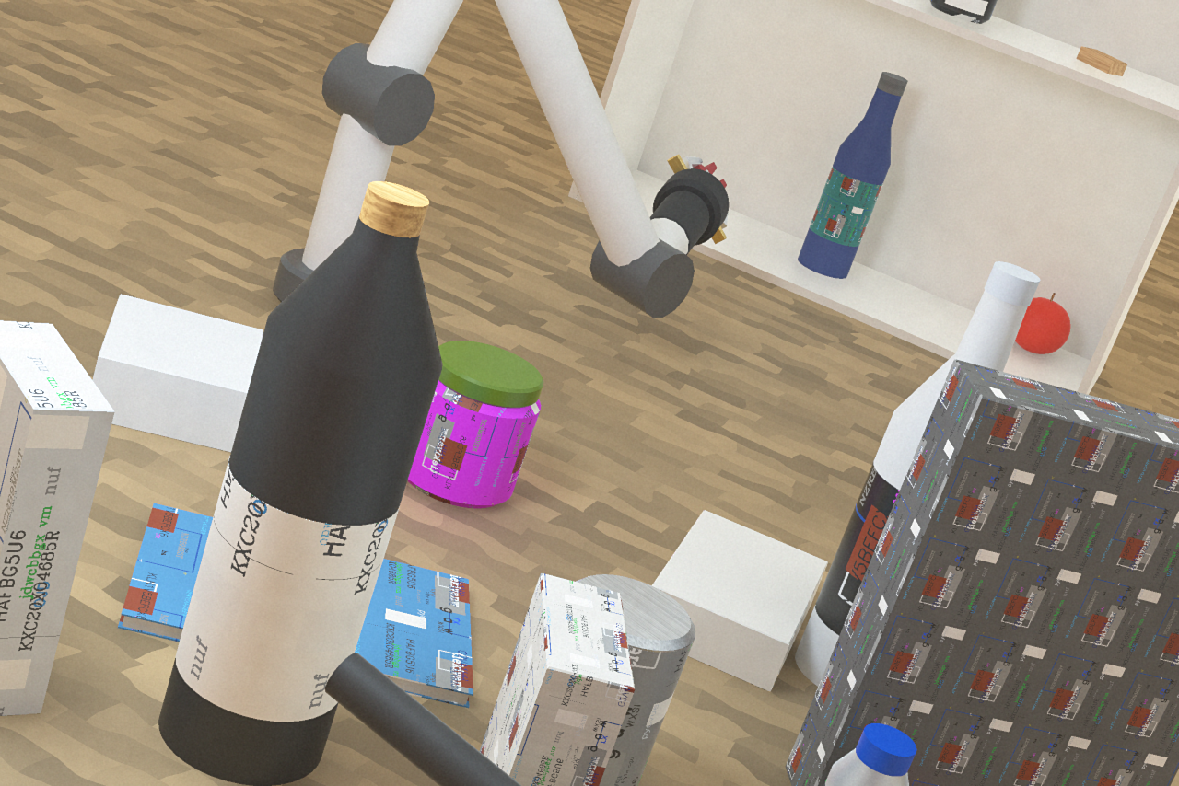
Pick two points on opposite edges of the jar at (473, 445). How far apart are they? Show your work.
Real span ≈ 11.9 cm
Opposite edges: (459, 506), (496, 347)
Span in pixels = √((496 − 459)² + (506 − 347)²) = 163 px
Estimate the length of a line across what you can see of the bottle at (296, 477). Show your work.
Real span ≈ 8.6 cm
Opposite edges: (228, 459), (399, 506)
Span in pixels = √((399 − 228)² + (506 − 459)²) = 177 px
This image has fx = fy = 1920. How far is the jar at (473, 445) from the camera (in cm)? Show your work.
Depth = focal length × real span ÷ span in pixels = 1920 × 11.9 ÷ 163 = 140.2 cm
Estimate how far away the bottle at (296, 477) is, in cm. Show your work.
Depth = focal length × real span ÷ span in pixels = 1920 × 8.6 ÷ 177 = 93.3 cm
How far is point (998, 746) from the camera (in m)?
1.108
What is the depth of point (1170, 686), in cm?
110.4
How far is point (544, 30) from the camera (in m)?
1.569
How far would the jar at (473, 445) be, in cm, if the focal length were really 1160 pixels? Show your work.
Depth = focal length × real span ÷ span in pixels = 1160 × 11.9 ÷ 163 = 84.7 cm
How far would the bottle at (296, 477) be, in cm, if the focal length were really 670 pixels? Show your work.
Depth = focal length × real span ÷ span in pixels = 670 × 8.6 ÷ 177 = 32.6 cm
